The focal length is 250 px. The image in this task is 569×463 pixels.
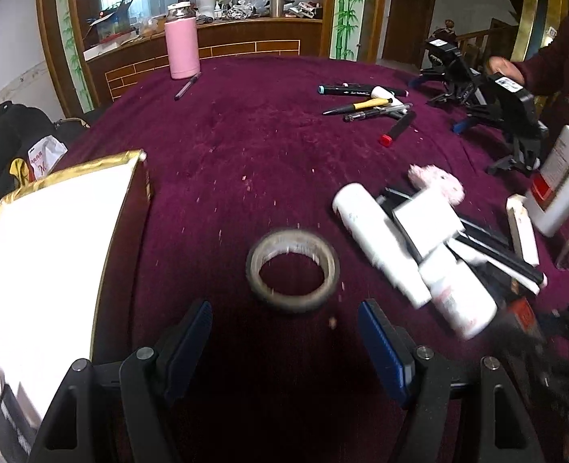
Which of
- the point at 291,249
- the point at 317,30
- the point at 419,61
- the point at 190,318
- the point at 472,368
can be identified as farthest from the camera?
the point at 419,61

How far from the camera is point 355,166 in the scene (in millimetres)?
242

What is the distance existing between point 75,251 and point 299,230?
0.605 ft

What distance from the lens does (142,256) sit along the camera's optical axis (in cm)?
16.9

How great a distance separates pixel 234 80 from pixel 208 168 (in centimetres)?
27.6

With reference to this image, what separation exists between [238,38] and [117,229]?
3.623 ft

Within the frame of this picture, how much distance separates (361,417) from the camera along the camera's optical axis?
4.24 inches

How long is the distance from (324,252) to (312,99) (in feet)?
0.954

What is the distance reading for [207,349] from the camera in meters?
0.132

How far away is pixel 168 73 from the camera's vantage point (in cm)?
45.3

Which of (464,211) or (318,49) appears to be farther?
(318,49)

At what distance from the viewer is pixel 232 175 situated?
0.745ft

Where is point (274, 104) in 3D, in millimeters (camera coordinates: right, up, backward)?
(-15, 186, -330)

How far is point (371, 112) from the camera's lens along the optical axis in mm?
310

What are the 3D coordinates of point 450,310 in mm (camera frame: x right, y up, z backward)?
(107, -50, -128)

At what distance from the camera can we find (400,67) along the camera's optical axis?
3076 millimetres

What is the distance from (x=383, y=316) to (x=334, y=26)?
141.0cm

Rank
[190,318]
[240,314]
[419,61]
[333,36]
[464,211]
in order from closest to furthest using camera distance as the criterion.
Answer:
[190,318], [240,314], [464,211], [333,36], [419,61]

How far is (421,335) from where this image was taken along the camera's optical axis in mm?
138

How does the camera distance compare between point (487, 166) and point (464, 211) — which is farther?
point (487, 166)

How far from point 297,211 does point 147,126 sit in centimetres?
26.6

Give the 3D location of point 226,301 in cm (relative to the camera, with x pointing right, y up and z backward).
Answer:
(-3.8, -4.5, -15.2)

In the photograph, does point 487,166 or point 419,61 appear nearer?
point 487,166
